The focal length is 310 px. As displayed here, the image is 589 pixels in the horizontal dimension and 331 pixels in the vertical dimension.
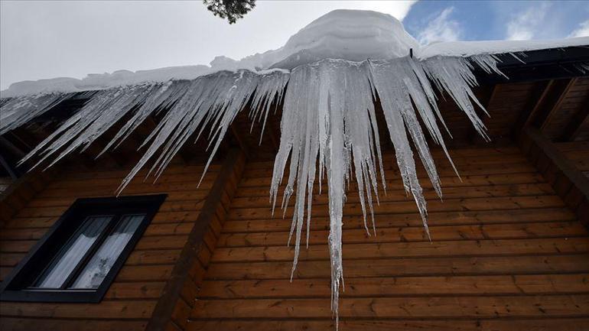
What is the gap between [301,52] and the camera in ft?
7.04

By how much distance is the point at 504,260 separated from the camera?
6.71ft

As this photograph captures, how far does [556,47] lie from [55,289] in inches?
162

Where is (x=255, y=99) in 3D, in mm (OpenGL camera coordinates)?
(-284, 475, -2234)

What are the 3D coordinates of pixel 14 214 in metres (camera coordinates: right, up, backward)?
(-2.79, -0.49, -3.08)

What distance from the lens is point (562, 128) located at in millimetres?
2705

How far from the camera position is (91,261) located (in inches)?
103

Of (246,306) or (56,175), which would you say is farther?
(56,175)

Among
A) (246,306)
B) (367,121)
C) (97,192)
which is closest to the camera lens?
(367,121)

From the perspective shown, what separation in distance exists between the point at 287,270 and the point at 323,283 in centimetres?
28

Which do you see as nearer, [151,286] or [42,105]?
[151,286]

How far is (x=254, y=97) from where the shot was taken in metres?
2.15

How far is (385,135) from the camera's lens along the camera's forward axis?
9.38 feet

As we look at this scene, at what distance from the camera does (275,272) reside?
87.4 inches

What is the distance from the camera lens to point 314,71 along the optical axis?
2.08 metres

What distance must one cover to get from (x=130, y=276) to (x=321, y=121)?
1.89 meters

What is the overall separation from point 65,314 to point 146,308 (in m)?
0.63

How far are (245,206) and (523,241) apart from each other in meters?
2.13

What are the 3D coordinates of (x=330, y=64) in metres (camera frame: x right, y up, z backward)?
(0.24, 0.67, -2.05)

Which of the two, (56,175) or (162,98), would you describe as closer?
(162,98)

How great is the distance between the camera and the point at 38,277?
103 inches

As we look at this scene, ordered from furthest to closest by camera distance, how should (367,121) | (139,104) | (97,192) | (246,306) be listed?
(97,192) > (139,104) > (246,306) > (367,121)

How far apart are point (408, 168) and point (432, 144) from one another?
1712mm
